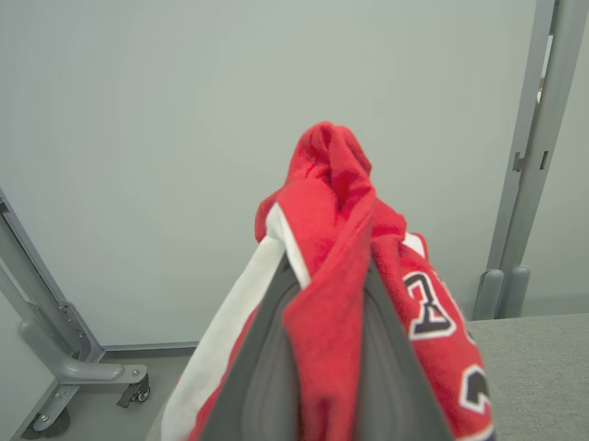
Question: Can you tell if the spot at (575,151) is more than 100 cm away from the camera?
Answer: No.

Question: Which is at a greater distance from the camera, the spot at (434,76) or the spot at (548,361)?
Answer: spot at (434,76)

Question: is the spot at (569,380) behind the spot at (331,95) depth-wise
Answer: No.

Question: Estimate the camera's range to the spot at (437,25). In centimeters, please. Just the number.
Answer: 40.6

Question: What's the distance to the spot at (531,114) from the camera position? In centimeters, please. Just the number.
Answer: 44.9

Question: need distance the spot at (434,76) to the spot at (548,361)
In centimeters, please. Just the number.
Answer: 41.1

